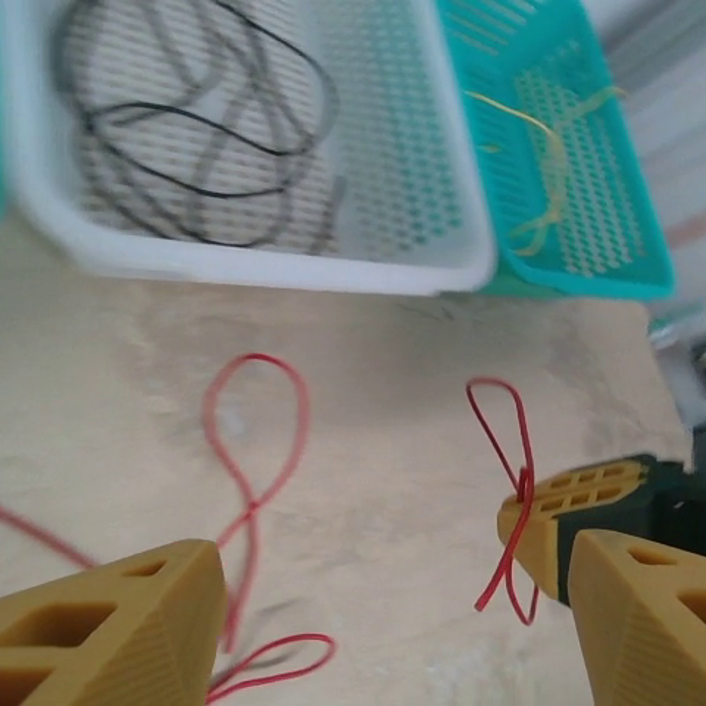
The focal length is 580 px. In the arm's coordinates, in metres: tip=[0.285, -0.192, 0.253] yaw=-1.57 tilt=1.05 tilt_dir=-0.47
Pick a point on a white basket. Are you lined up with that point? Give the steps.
White basket: at (414, 234)
Where the gripper would land if lowered straight down: (70, 588)
Offset right in the picture ≈ 0.154 m
Offset up in the picture ≈ 0.230 m
Picture right, in the arm's axes = (cos(yaw), sin(yaw)) = (cos(-1.57), sin(-1.57)) = (0.001, -1.000)
Picture up, in the arm's axes = (-sin(yaw), cos(yaw)) = (1.000, 0.001)
Move = offset right · picture right + offset up · picture up = 0.154 · (0.001, -1.000) + 0.230 · (1.000, 0.001) = (0.230, -0.154) m
Target = tip + move = (0.285, -0.192) + (0.230, -0.154) = (0.515, -0.346) m
Distance to move = √(0.230² + (-0.154)²) = 0.277 m
Lined up (within 0.02 m)? 0.277 ≥ 0.02, so no
